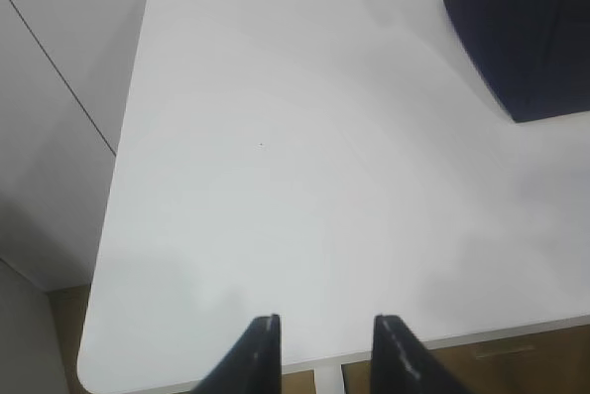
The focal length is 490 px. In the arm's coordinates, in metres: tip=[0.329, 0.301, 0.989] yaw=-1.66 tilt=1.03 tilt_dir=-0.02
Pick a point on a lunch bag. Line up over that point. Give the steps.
Lunch bag: pixel (539, 55)
Going straight down, the gripper lands: below the picture
Gap right in the picture ~ 0.151 m
Gap up in the picture ~ 0.281 m
Picture right, in the arm's axes = (cos(yaw), sin(yaw)) = (cos(-1.66), sin(-1.66)) = (-0.089, -0.996)
Picture up, in the arm's axes = (-sin(yaw), cos(yaw)) = (0.996, -0.089)
Move = gap right * picture right + gap up * picture up = 0.151 * (-0.089, -0.996) + 0.281 * (0.996, -0.089) = (0.266, -0.175) m
New position = tip + move = (0.329, 0.301) + (0.266, -0.175) = (0.595, 0.126) m
Distance to move = sqrt(0.266**2 + (-0.175)**2) = 0.318 m
Already lined up (within 0.02 m)? 0.318 >= 0.02, so no
